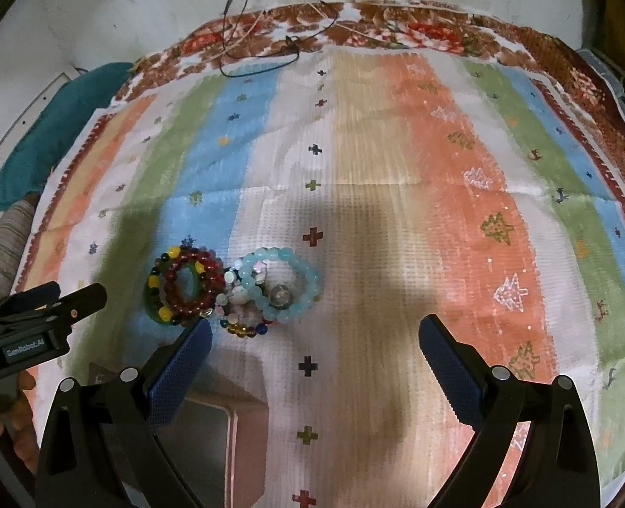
The camera sees the pinkish open box located at (x=247, y=434) at a depth of 5.3 inches.
The z-distance from the camera to the spot at pixel (x=176, y=312) is 8.5 inches.
The pinkish open box located at (x=247, y=434) lies at a distance from the spot at pixel (x=511, y=123) of about 20.4 inches.
Seen from the camera, the spot at pixel (x=534, y=247) lies at a depth of 8.0 inches.
Of the spot at pixel (x=354, y=472) and the spot at pixel (x=350, y=270), the shallower in depth is the spot at pixel (x=354, y=472).
